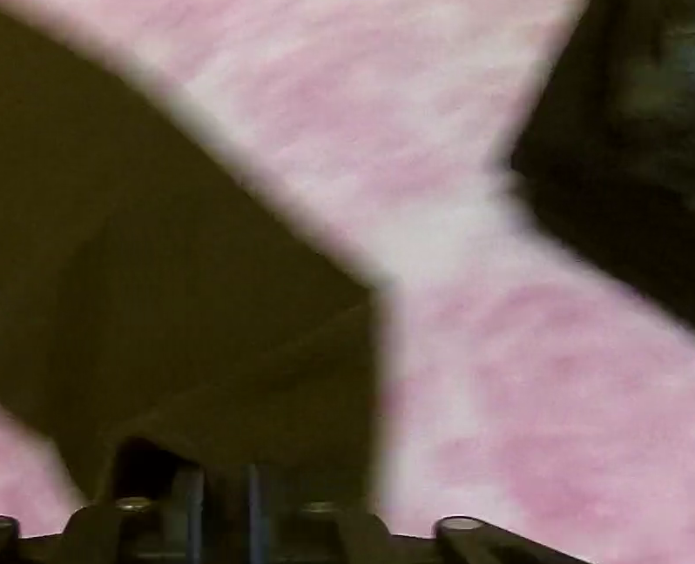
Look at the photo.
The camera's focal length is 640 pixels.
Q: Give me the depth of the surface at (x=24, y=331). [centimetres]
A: about 20.0 cm
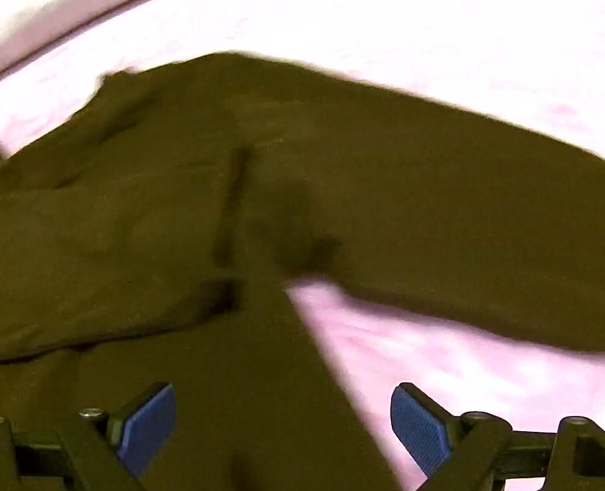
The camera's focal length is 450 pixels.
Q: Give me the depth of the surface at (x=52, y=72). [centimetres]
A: about 44.4 cm
